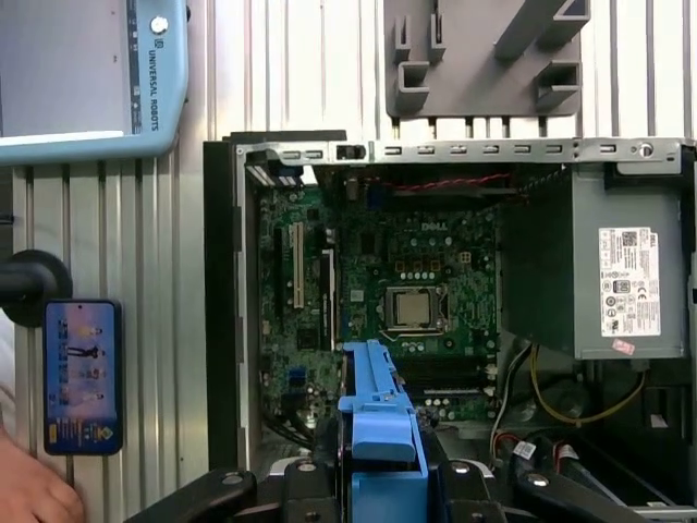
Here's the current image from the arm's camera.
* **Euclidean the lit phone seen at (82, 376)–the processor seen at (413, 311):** 35.4 cm.
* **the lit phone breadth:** 8.2 cm.
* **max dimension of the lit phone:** 16.4 cm.
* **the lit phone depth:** 44.9 cm.
